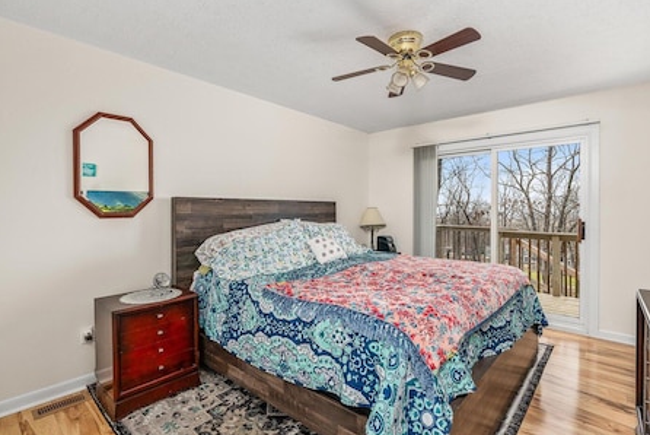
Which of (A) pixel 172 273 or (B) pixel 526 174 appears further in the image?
(B) pixel 526 174

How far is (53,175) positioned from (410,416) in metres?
2.58

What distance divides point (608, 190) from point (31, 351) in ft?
16.0

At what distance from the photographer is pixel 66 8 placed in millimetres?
2046

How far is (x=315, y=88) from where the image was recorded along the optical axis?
3.28 m

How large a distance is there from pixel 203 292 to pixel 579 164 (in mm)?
3865

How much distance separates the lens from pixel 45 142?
231 centimetres

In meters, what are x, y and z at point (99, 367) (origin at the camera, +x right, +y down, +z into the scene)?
(-1.49, 0.99, 2.35)

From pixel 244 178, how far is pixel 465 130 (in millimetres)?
2735

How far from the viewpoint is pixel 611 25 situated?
212 centimetres

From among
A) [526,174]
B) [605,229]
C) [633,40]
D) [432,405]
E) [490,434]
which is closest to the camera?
[432,405]

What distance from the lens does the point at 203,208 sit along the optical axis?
121 inches

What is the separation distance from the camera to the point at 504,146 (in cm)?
396

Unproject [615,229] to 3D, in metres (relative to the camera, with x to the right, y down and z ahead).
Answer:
(2.80, 0.12, 3.27)

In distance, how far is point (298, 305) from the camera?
190 centimetres

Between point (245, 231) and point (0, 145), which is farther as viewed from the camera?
point (245, 231)

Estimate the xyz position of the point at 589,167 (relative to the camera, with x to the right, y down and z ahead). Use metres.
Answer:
(2.65, -0.51, 3.40)

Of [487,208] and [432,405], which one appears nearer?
[432,405]

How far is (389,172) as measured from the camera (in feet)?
16.2

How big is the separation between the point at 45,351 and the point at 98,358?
1.04ft

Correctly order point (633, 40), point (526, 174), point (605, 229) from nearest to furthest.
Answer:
point (633, 40) < point (605, 229) < point (526, 174)

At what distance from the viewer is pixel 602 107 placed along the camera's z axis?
129 inches

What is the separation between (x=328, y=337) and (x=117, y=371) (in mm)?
1333
